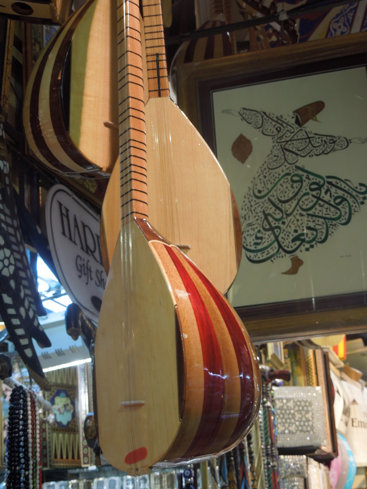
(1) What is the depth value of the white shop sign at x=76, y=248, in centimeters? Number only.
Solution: 231.8
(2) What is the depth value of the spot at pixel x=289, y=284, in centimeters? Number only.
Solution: 247.1
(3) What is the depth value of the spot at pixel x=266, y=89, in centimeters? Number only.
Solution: 270.3
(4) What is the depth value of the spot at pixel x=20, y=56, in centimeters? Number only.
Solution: 237.6
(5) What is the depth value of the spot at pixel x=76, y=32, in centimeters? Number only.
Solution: 192.4
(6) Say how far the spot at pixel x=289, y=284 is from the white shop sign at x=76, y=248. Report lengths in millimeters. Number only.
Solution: 577
